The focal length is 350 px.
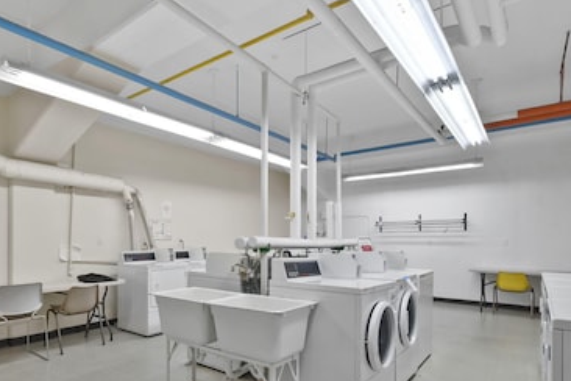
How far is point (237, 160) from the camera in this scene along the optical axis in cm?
736

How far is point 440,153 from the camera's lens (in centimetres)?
709

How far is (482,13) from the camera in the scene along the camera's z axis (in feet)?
11.0

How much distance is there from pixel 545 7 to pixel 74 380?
16.4 ft

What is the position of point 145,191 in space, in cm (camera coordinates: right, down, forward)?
(-228, 4, 542)

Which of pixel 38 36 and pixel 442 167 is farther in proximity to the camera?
pixel 442 167

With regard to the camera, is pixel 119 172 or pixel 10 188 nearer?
pixel 10 188

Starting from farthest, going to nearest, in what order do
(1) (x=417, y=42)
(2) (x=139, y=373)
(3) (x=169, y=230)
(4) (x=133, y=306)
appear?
(3) (x=169, y=230)
(4) (x=133, y=306)
(2) (x=139, y=373)
(1) (x=417, y=42)

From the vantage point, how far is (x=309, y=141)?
392 cm

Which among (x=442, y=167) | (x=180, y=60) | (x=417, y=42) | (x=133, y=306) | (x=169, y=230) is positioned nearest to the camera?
(x=417, y=42)

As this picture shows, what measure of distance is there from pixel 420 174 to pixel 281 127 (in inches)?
118

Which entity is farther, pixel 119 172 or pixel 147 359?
pixel 119 172

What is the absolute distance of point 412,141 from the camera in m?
6.18

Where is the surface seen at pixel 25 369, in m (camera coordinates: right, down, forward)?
(-2.55, 1.74, 2.87)

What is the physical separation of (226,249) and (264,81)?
412cm

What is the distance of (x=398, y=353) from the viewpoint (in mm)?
2826

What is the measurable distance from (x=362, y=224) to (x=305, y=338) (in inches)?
222

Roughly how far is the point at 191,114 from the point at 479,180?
5.15m

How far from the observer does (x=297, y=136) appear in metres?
3.74

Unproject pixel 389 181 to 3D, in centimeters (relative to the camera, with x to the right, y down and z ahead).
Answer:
(201, -8, 773)

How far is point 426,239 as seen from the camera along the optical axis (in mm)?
7196

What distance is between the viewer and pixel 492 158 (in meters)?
6.85

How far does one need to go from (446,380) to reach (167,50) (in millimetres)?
3719
